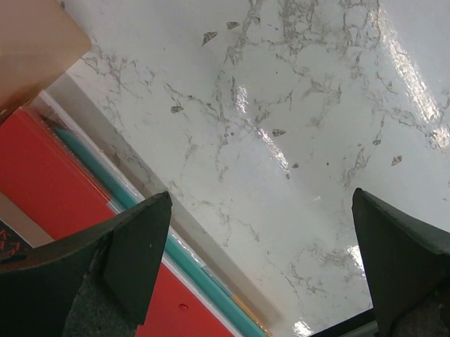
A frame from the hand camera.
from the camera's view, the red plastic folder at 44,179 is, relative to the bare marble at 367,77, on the left.
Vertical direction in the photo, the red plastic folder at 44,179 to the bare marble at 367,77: up.
